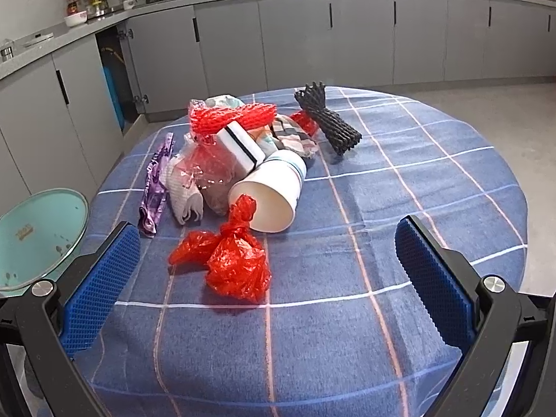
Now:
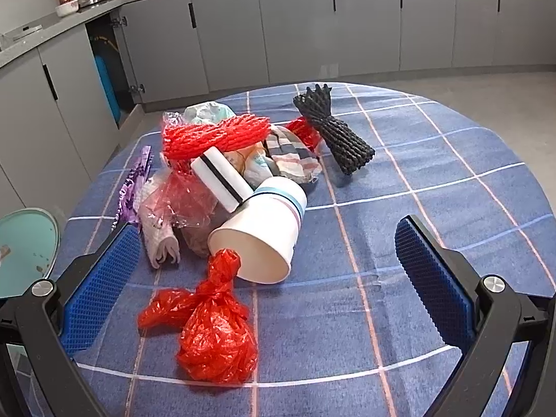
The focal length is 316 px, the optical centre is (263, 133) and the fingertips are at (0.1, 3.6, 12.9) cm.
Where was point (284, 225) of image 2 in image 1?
[291, 182]
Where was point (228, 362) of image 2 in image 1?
[248, 274]
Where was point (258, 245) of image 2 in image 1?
[270, 194]
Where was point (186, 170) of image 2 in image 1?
[210, 141]
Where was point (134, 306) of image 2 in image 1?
[163, 252]
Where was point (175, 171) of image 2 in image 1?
[201, 143]
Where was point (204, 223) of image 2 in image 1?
[226, 181]
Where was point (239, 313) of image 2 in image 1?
[255, 245]
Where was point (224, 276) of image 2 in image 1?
[244, 214]
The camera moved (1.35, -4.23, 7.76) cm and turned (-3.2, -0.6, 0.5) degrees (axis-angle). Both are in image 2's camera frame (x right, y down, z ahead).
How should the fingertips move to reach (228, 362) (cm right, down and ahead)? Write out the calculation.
Match in image 1: (248, 274)
Lens distortion: too large to triangulate
Depth ≈ 15.0 cm
Right of the camera ≈ -2.1 cm
Down from the camera ≈ 13.6 cm
From the fingertips = (right, down, depth) − fingertips = (-2.1, 13.6, 15.0) − (0.1, 3.6, 12.9) = (-2.2, 10.0, 2.1) cm
Would closing now pinch that exact spot? no
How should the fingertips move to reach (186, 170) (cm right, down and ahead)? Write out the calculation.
Match in image 1: (210, 141)
Lens distortion: small
Without the rotation = (210, 141) rotated by (3.2, 0.6, -0.5) degrees = (213, 124)
Disparity in y = 124 − 170 = -46 px
Pixels from centre = 124 − 133 = -9 px
Depth = (focal length × move down − pixels from centre × move ahead) / disparity = (316 × (-4.23) − (-9) × 7.76) / (-46) = (-1336.68 − (-69.84)) / (-46) = -1266.84 / (-46) = 27.5 cm
Right of the camera ≈ -6.9 cm
Down from the camera ≈ 3.3 cm
From the fingertips = (right, down, depth) − fingertips = (-6.9, 3.3, 27.5) − (0.1, 3.6, 12.9) = (-7.0, -0.3, 14.6) cm
Would closing now pinch that exact spot? no
